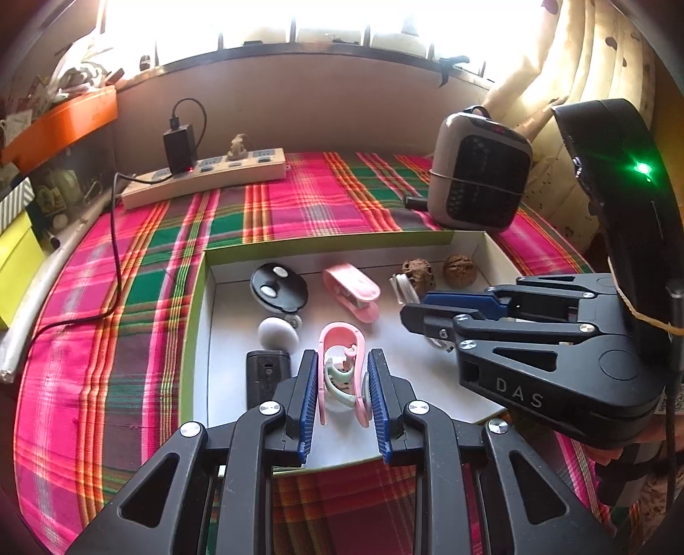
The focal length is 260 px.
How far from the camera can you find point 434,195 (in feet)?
0.83

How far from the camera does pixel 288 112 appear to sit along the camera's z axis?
0.40 metres

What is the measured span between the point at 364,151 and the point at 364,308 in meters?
0.40

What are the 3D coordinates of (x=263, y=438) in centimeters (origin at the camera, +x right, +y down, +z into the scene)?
(-2.3, 4.2, 6.5)

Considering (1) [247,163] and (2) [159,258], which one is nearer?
(2) [159,258]

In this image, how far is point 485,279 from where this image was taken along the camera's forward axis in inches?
8.57

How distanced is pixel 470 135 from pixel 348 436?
264mm

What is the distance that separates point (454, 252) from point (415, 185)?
177mm

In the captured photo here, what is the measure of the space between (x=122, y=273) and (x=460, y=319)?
0.920 ft

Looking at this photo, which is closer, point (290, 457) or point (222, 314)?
point (290, 457)

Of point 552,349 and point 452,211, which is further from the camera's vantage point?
point 452,211

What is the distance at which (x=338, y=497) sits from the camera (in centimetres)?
10.2

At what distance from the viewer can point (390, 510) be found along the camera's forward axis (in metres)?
0.10

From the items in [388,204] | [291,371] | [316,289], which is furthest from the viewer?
[388,204]

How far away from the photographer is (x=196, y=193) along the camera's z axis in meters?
0.30

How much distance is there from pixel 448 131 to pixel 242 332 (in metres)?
0.25

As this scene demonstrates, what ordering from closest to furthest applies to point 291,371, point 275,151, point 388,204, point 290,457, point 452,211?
point 290,457, point 291,371, point 452,211, point 388,204, point 275,151

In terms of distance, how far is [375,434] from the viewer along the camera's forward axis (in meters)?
0.13

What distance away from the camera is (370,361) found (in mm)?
110

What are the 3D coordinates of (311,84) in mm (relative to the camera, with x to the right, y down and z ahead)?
(-55, -377, 371)

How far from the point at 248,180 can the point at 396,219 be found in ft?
0.66

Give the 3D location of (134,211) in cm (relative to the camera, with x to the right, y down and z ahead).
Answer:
(-28.9, -11.0, 27.2)

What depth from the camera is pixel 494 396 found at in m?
0.08
